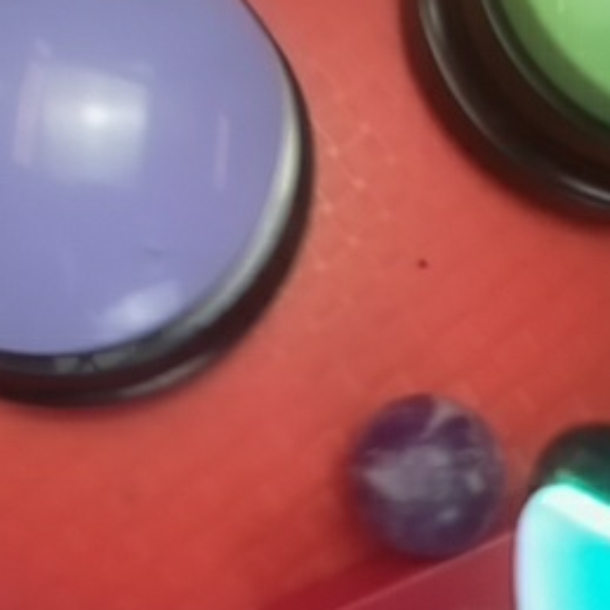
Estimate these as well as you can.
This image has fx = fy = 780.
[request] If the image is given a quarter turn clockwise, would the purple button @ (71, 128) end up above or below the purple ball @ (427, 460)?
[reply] above
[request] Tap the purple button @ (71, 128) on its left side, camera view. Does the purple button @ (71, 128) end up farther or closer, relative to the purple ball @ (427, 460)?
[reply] closer
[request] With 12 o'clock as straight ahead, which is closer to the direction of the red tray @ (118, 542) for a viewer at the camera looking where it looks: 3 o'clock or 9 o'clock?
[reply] 9 o'clock
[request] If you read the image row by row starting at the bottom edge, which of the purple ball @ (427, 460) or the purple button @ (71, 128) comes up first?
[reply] the purple ball
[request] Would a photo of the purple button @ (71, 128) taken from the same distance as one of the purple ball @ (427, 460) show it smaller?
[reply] no
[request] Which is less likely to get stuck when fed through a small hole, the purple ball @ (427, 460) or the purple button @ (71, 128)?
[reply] the purple ball
